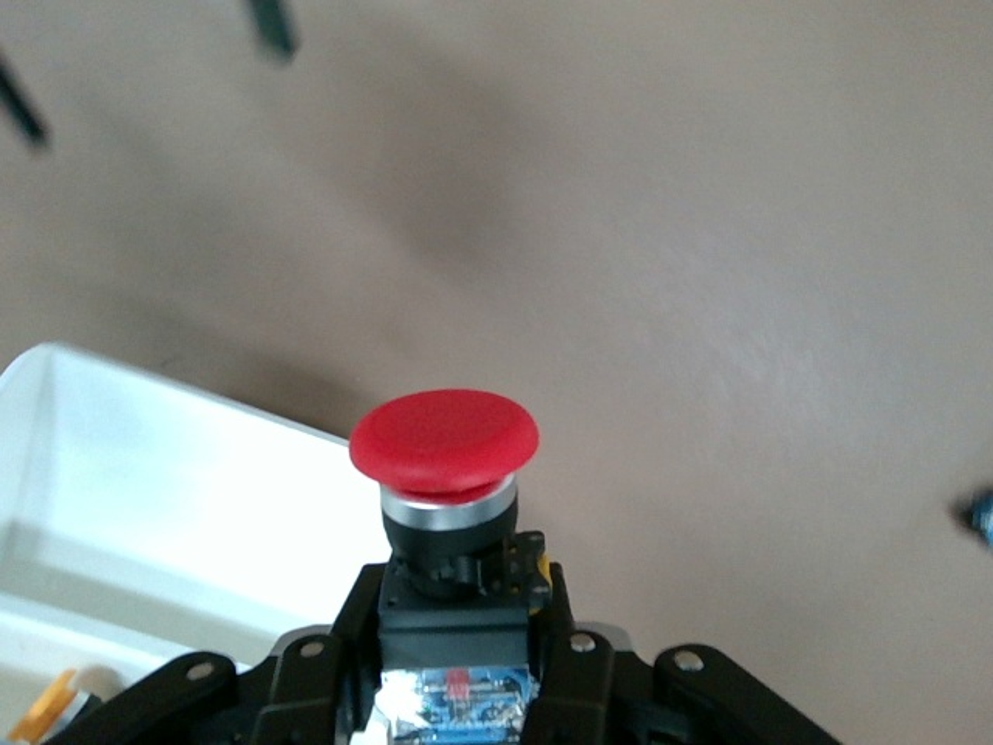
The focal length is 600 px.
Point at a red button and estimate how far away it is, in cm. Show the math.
Pixel: (439, 446)
Edge pixels: (349, 447), (536, 447)
Apparent size = 536 - 349 = 187 px
Actual size: about 3.9 cm
Distance = focal length * actual size / apparent size = 600 * 3.9 / 187 = 12.5 cm
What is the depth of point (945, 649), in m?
0.539
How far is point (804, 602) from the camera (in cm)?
53.3
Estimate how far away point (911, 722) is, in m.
0.556
